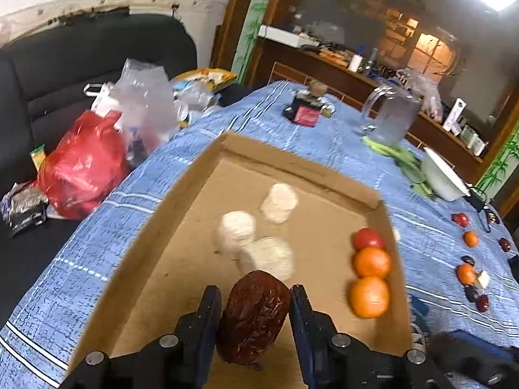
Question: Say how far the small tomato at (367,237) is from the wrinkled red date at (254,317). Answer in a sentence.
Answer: The small tomato at (367,237) and the wrinkled red date at (254,317) sit about 0.178 m from each other.

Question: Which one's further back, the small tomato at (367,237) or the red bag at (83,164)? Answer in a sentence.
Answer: Of the small tomato at (367,237) and the red bag at (83,164), the one farther from the camera is the red bag.

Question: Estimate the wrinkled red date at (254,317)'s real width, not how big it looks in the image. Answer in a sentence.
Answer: The real width of the wrinkled red date at (254,317) is roughly 0.026 m.

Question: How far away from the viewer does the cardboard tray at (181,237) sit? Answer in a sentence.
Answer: The z-distance from the camera to the cardboard tray at (181,237) is 0.200 m.

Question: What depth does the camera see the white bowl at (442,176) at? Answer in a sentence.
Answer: Relative to the camera, the white bowl at (442,176) sits at a depth of 0.401 m.

